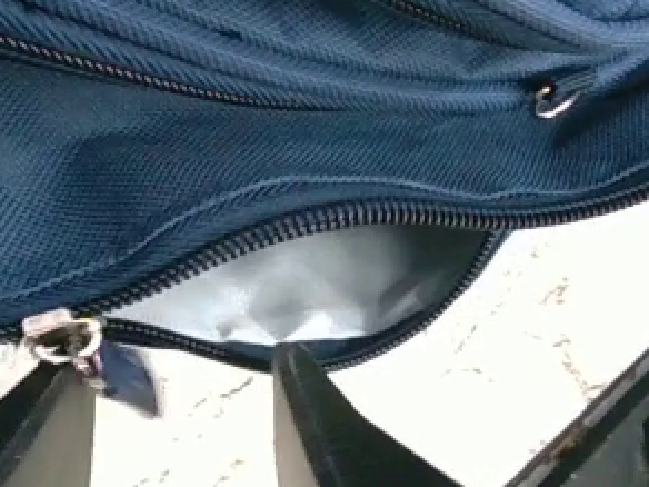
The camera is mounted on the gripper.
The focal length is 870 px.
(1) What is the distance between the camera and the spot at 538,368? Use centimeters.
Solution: It's about 37 cm away.
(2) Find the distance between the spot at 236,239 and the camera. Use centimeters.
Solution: The camera is 15 cm from the spot at 236,239.
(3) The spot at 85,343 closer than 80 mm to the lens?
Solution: No
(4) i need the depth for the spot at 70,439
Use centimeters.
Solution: Roughly 12 cm from the viewpoint.
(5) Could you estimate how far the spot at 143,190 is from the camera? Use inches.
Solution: Looks like 6 in.
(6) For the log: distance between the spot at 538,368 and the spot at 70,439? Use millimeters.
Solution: That's roughly 277 mm.
